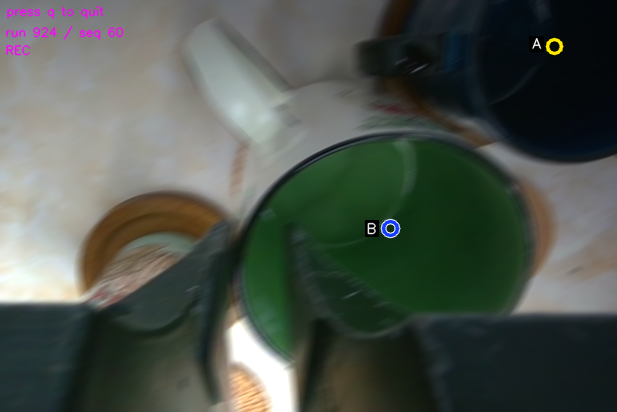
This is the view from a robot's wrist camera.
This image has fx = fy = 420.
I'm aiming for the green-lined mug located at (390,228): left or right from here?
right
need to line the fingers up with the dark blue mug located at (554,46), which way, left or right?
right
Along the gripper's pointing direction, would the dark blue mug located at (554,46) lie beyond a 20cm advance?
no
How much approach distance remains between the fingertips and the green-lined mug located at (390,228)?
4.7cm
